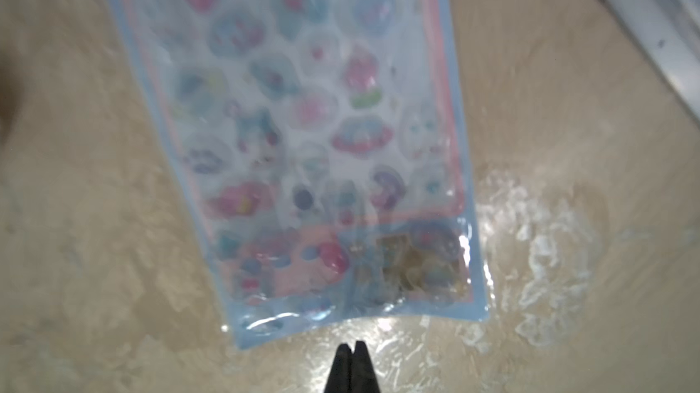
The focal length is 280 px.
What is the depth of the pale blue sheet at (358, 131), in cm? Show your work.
Physical size ~ 10.2 cm
Endpoints: (166, 155), (463, 118)
Size in pixels = sqrt((463 - 166)**2 + (155 - 118)**2) = 299 px
Depth = focal length * physical size / size in pixels = 280 * 10.2 / 299 = 9.6 cm
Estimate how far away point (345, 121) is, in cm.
9.1
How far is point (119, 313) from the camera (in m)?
0.12
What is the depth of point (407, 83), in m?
0.09
